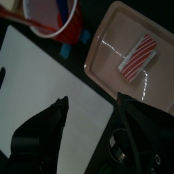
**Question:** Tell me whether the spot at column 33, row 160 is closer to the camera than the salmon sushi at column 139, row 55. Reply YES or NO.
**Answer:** YES

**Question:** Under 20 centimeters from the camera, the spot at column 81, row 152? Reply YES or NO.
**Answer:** NO

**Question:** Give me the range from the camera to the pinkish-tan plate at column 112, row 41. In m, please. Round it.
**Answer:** about 0.26 meters

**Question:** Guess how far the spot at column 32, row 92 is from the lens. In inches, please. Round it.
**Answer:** about 12 inches

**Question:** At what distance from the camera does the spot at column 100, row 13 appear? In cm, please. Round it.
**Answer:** about 27 centimeters

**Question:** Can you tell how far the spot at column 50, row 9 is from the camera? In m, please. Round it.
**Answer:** about 0.23 meters

